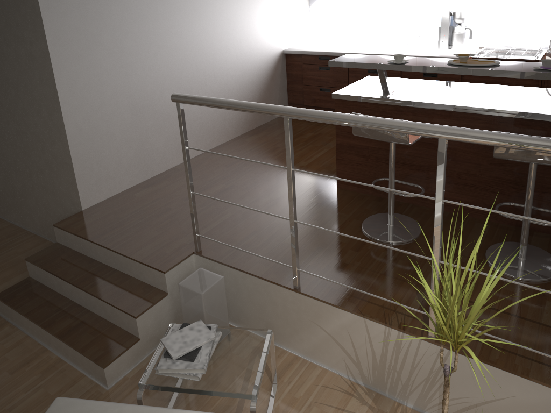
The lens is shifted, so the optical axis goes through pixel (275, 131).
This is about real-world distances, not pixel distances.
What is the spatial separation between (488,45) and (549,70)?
2.57 metres

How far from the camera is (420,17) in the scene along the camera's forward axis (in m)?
5.34

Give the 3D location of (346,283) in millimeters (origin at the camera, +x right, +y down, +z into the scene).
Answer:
(397, 857, 2645)

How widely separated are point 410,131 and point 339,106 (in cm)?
165

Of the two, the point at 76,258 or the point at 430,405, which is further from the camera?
the point at 76,258

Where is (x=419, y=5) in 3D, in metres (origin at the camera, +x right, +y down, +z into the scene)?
(1.62, -1.42, 5.31)

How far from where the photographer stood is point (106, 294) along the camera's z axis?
2.93 metres

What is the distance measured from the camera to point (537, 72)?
2.61 meters

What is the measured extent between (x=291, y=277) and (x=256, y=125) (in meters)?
2.93

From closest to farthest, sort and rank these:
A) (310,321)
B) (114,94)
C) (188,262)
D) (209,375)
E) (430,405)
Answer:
(209,375), (430,405), (310,321), (188,262), (114,94)

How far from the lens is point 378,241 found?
3.03 metres

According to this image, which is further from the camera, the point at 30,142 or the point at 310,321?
the point at 30,142

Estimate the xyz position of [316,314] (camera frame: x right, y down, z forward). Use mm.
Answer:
(225, 1003, 2580)

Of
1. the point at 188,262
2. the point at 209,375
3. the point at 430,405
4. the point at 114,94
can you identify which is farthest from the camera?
the point at 114,94

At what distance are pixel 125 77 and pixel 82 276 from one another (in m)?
1.60

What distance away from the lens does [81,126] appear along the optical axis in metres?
3.61

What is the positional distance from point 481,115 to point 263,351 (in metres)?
1.95

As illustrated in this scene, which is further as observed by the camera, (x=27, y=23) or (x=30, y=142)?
(x=30, y=142)

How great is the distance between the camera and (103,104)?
12.3 ft

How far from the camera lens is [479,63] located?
2.91 metres

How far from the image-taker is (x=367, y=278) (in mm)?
2677

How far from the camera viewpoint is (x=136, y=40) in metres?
3.93

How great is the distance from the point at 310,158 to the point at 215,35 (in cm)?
155
